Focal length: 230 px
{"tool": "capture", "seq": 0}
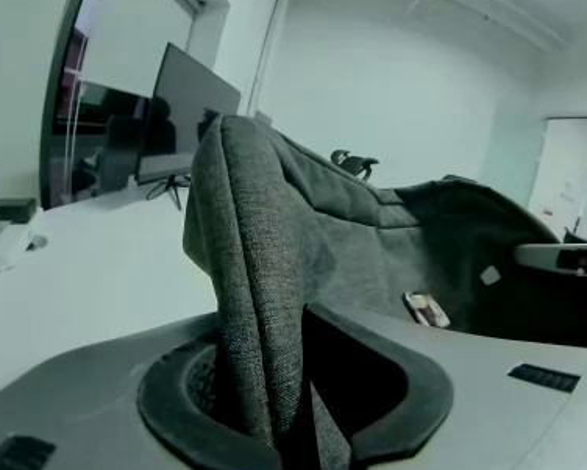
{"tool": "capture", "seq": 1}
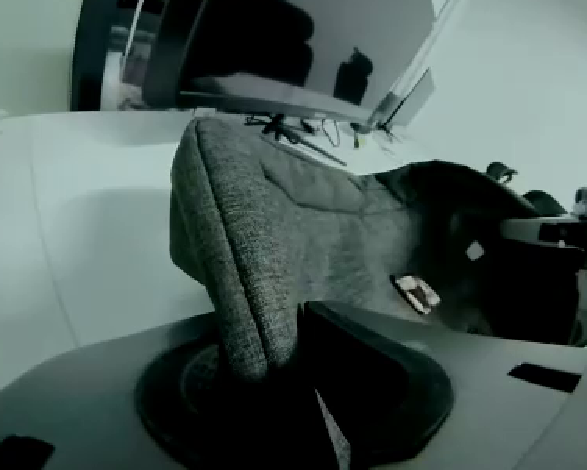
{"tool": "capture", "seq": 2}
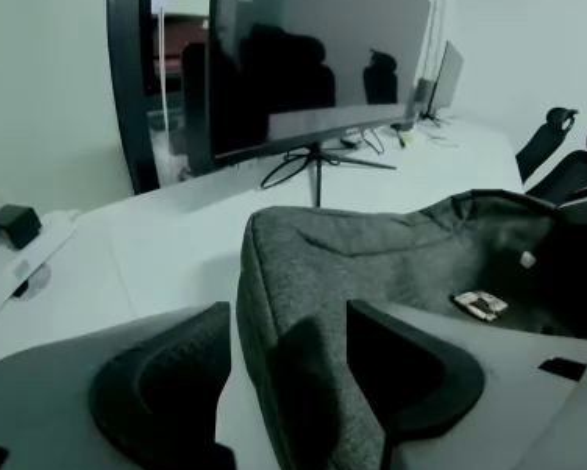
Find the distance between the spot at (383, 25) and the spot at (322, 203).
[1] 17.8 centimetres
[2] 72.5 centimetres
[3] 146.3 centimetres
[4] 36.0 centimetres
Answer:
[4] 36.0 centimetres
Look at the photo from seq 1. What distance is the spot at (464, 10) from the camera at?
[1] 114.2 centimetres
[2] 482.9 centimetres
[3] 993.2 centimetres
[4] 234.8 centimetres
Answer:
[1] 114.2 centimetres
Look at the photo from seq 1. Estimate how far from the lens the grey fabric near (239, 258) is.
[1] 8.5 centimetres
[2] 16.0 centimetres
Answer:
[1] 8.5 centimetres
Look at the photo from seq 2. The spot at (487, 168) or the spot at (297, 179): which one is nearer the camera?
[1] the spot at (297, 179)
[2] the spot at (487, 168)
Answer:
[1] the spot at (297, 179)
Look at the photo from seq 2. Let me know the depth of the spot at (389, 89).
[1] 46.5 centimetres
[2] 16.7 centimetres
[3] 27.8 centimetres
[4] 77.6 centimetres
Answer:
[1] 46.5 centimetres
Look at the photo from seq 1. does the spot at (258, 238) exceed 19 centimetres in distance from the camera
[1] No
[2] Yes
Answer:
[1] No
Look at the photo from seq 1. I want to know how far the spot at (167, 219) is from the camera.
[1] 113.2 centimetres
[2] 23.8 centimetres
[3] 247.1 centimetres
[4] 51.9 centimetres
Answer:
[2] 23.8 centimetres
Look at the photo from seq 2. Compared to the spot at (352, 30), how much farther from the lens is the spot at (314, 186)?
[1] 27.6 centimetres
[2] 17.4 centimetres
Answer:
[2] 17.4 centimetres
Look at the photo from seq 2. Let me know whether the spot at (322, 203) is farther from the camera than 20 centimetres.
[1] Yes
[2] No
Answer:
[1] Yes
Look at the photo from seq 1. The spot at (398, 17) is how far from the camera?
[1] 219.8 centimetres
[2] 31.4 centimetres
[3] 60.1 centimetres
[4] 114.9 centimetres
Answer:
[2] 31.4 centimetres
